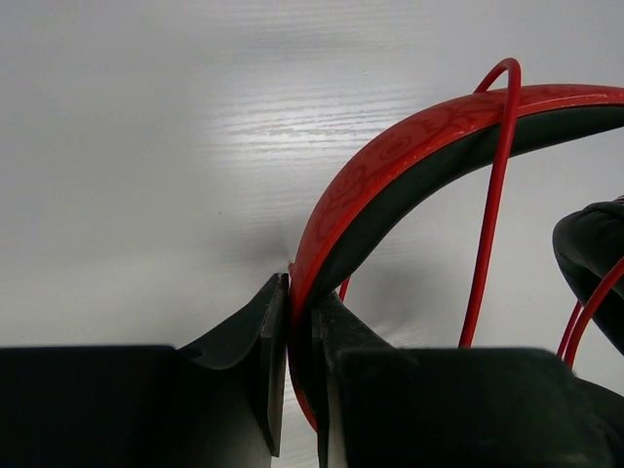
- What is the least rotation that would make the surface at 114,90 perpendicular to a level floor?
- around 90 deg
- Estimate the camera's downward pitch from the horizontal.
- around 75 deg
